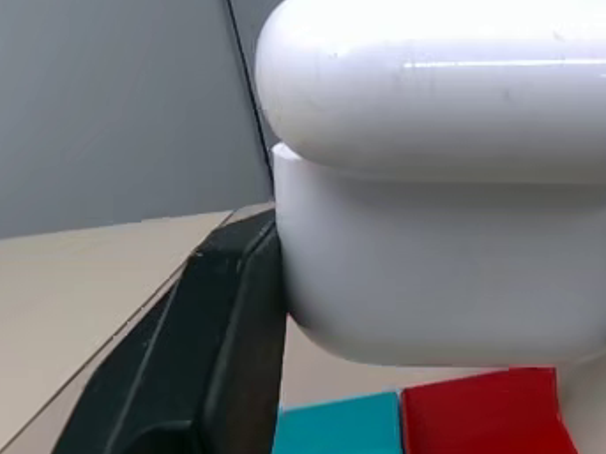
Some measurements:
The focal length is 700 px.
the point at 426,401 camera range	31.6 cm
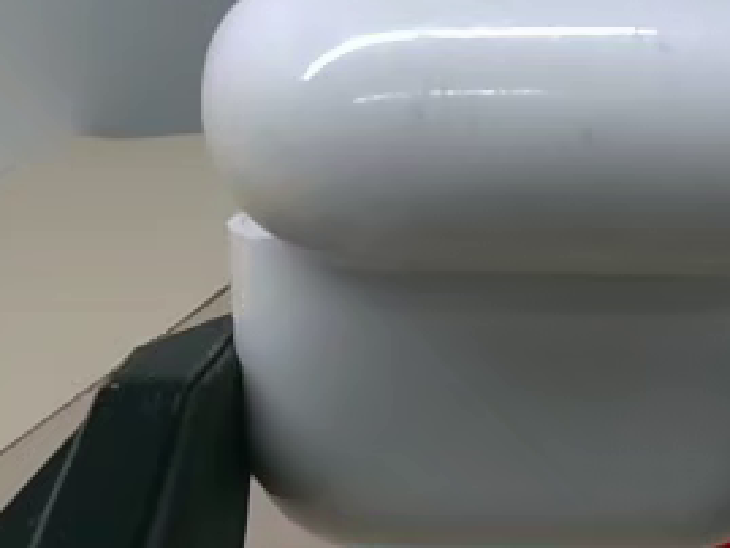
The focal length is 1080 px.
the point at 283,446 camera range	9.0 cm
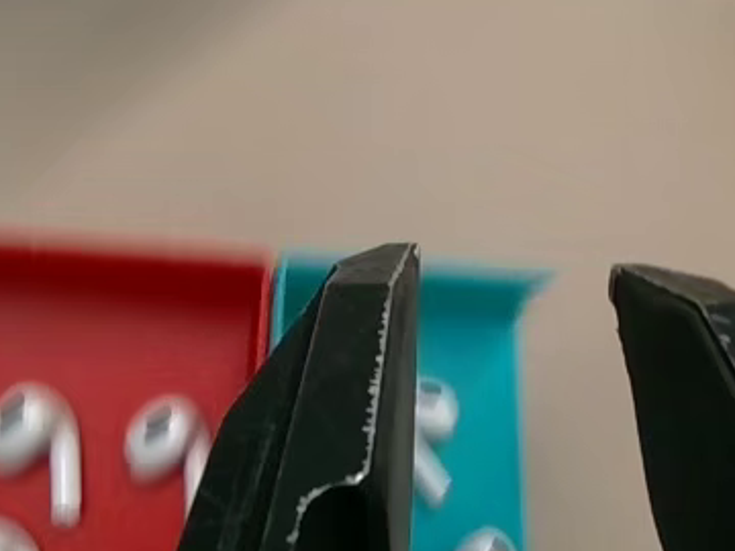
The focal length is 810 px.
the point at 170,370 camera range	21.3 cm
